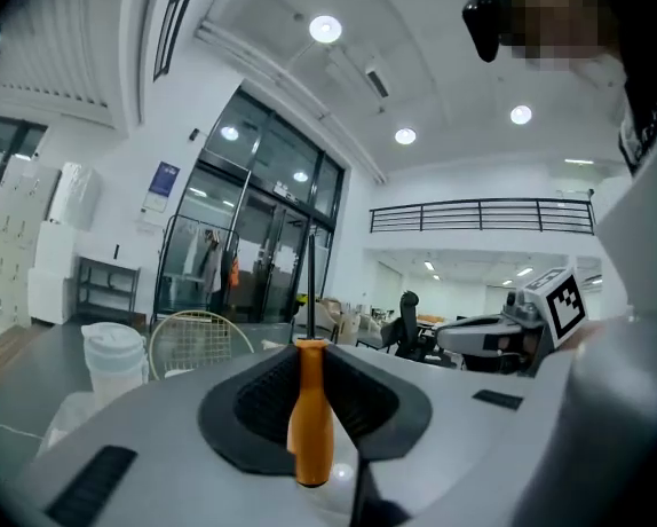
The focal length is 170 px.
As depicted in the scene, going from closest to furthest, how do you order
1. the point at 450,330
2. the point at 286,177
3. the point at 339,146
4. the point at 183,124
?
1. the point at 450,330
2. the point at 183,124
3. the point at 286,177
4. the point at 339,146

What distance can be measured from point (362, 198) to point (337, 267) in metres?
2.398

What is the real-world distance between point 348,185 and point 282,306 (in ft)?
12.209

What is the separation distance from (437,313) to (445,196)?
4169 mm

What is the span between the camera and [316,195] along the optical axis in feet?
13.627

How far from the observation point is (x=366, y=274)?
18.471ft

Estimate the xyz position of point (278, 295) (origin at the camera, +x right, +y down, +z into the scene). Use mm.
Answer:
(-1032, 663, 3464)

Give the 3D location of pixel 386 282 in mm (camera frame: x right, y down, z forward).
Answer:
(2174, 709, 6364)

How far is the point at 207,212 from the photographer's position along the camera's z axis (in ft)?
7.599

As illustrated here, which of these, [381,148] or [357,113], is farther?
[381,148]

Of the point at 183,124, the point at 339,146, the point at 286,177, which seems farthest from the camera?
the point at 339,146

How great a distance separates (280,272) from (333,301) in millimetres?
1400

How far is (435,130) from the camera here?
3473mm

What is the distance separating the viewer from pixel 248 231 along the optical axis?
289.0 cm

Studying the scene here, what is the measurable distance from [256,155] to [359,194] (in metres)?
3.212

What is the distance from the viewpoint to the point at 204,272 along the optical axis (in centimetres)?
227.5

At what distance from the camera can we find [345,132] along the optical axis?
376.0cm

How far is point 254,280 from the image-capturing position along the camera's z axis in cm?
303.8

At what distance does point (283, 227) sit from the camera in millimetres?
3458

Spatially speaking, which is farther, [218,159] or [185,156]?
[218,159]

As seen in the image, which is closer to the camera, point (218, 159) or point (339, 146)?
point (218, 159)

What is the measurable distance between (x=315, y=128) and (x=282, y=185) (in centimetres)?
178.4

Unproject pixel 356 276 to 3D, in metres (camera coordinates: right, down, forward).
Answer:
(0.839, 0.394, 5.139)
